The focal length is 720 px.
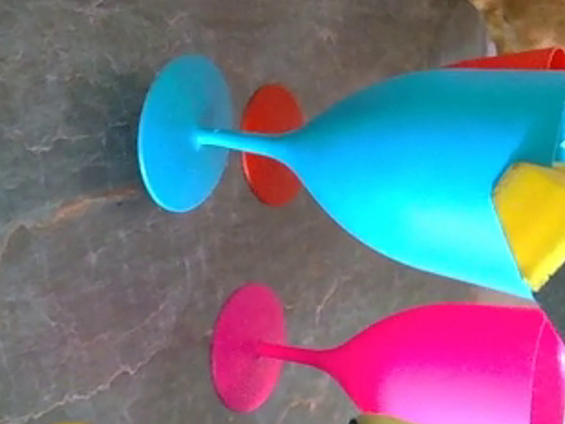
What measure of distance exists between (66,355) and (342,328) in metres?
0.267

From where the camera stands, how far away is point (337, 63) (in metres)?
0.520

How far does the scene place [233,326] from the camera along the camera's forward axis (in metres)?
0.413

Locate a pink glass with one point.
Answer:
[426,373]

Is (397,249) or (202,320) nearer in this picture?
(397,249)

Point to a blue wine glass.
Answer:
[408, 181]

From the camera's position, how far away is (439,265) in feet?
0.880

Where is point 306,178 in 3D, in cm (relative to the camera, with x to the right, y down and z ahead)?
(0.9, -1.4, 29.7)

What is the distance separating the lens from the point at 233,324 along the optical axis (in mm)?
413

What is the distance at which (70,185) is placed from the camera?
0.308m

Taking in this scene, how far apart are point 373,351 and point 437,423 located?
49 millimetres

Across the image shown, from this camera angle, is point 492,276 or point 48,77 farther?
point 48,77

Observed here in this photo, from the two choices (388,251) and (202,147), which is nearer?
(388,251)

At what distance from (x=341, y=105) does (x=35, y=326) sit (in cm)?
15.5

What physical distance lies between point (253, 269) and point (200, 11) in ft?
0.502

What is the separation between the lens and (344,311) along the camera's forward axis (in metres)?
0.539

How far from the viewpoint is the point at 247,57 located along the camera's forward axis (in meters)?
0.422

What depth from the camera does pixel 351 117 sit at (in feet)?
0.919

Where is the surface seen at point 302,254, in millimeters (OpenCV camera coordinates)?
(13, 28, 483)
